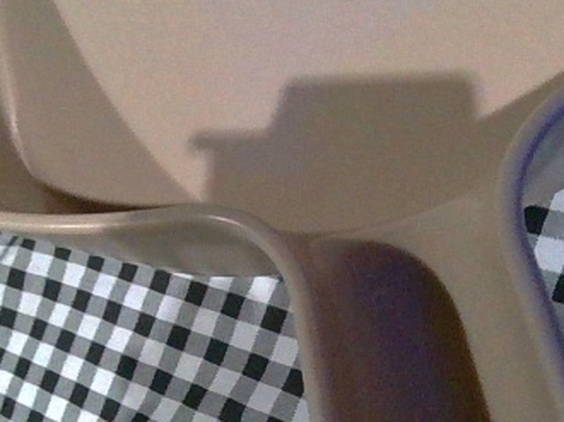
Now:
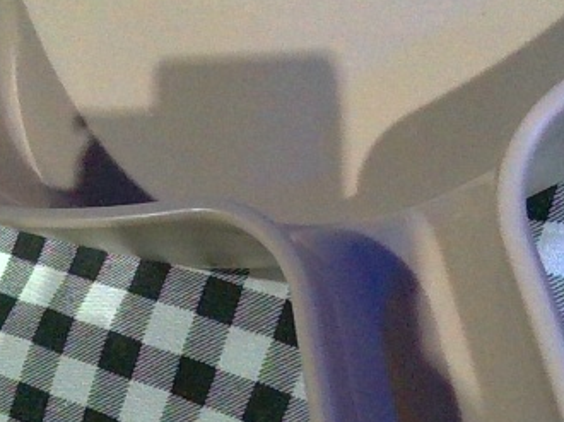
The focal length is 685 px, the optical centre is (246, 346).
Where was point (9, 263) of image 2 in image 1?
[201, 364]
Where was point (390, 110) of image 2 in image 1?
hidden
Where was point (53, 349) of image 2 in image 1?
out of view
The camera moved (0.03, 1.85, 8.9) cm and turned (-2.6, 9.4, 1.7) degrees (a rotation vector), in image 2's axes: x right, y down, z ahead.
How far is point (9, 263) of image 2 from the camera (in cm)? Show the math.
In image 1: (201, 364)
Lens distortion: small
Without the rotation = (201, 364) rotated by (2.6, -9.4, -1.7) degrees = (86, 336)
Shift in x = 86 - 9 = 77 px
Pixels from centre = 86 - 246 = -160 px
Depth = (focal length * move right - pixels from centre * move ahead) / shift = (685 * 0.03 - (-160) * 8.9) / 77 = (20.55 - (-1424)) / 77 = 1444.55 / 77 = 18.8 cm
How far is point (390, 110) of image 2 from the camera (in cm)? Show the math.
In image 1: hidden, so can't triangulate
Depth by eye ≈ 16.0 cm
